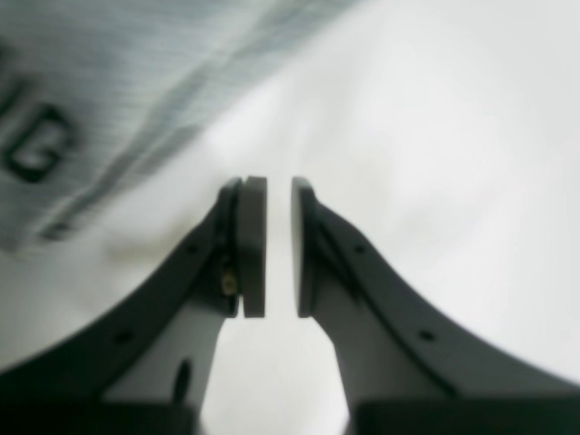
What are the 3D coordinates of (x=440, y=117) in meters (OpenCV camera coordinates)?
(0.087, -0.058, 0.194)

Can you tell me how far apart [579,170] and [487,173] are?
0.205 ft

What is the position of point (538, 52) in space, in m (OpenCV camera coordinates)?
(0.151, -0.100, 0.206)

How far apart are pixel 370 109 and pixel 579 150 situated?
13.7cm

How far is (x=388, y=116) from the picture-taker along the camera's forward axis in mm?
189

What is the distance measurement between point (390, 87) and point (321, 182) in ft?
0.224

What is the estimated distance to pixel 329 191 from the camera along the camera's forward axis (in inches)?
7.14

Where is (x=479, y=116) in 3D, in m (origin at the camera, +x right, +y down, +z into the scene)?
(0.111, -0.059, 0.198)

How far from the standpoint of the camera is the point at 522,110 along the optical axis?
0.666ft

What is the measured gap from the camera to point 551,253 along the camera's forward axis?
20.5 cm

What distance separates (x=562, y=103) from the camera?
20.8cm

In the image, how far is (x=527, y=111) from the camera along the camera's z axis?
8.01 inches

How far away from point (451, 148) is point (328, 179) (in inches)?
3.00

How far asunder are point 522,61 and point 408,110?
0.082 m

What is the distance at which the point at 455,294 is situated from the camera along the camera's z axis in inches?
7.70

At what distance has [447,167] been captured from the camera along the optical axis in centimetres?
19.4

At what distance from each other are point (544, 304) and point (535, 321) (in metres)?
0.012

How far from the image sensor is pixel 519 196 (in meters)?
0.203
